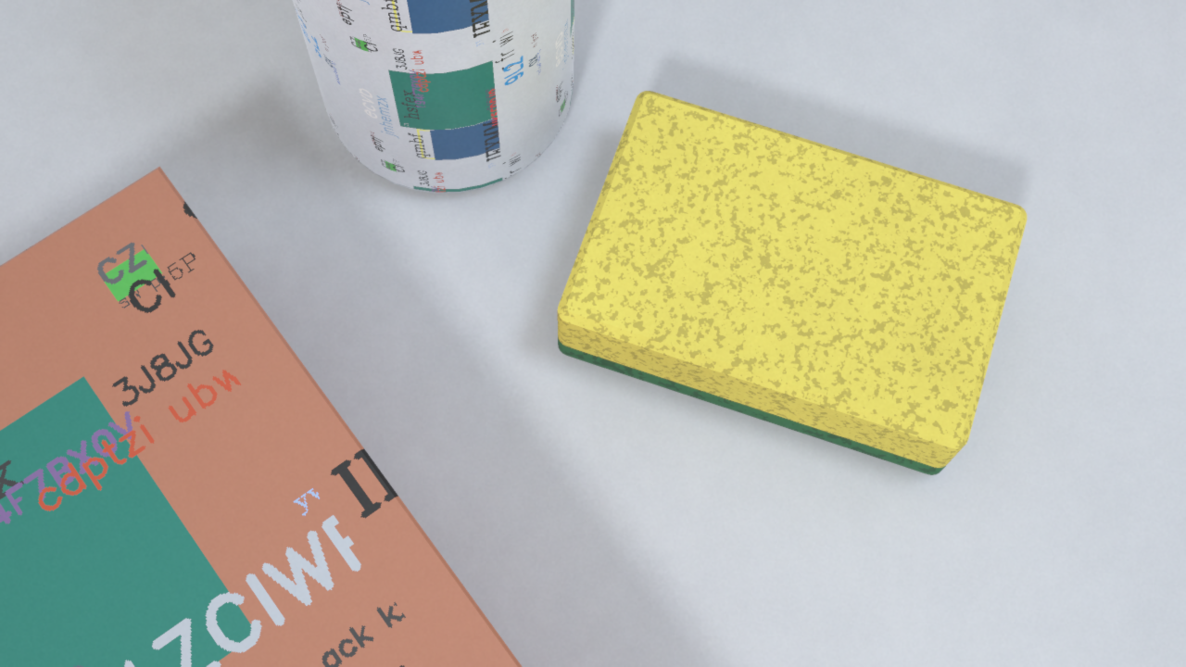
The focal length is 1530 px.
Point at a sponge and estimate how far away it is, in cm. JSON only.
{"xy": [792, 283], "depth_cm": 36.2}
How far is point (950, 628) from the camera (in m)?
0.362
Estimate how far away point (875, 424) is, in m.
0.353
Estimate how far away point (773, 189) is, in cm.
37.0
